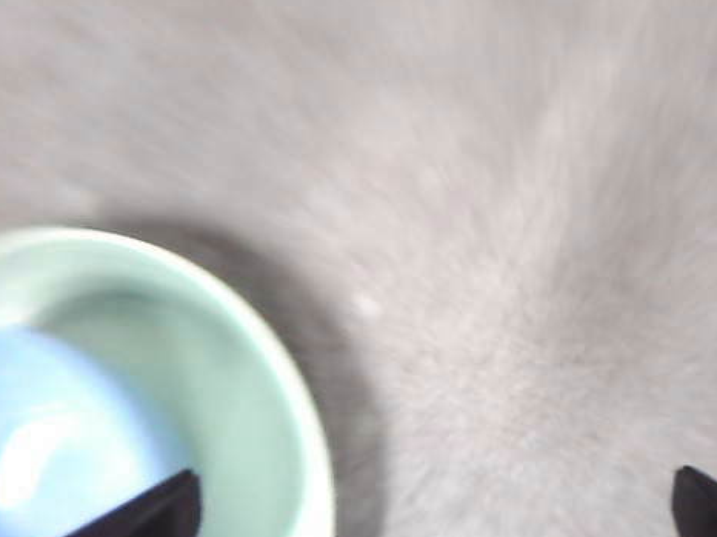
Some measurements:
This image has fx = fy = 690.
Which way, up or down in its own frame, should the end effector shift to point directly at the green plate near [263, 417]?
down
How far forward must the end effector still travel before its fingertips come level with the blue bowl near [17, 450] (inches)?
4.5 in
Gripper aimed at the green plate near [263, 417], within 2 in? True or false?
false
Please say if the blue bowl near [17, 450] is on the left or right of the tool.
left
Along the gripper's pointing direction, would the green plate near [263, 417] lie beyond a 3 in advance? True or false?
true
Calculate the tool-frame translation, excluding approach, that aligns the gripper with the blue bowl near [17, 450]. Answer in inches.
left: 6.0 in, down: 2.4 in
